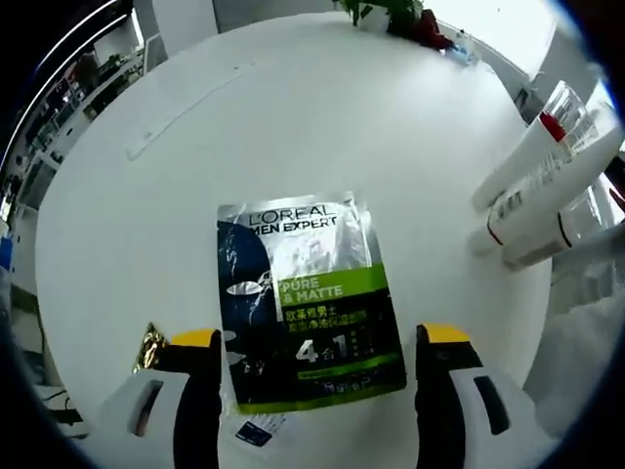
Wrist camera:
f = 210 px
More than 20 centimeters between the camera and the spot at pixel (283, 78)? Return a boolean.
true
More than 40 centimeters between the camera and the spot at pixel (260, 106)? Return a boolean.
false
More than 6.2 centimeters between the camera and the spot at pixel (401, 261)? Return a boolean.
true
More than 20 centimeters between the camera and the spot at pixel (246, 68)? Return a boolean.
true
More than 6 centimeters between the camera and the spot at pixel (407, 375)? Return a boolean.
true
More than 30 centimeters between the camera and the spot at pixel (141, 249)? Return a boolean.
false
